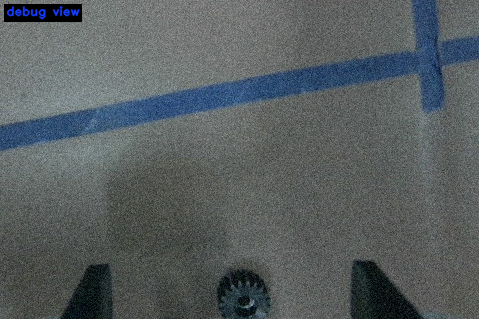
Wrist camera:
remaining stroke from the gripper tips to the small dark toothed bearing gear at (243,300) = 1.8 cm
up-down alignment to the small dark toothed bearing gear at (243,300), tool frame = down by 2.0 cm
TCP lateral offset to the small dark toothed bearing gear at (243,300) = right by 0.8 cm
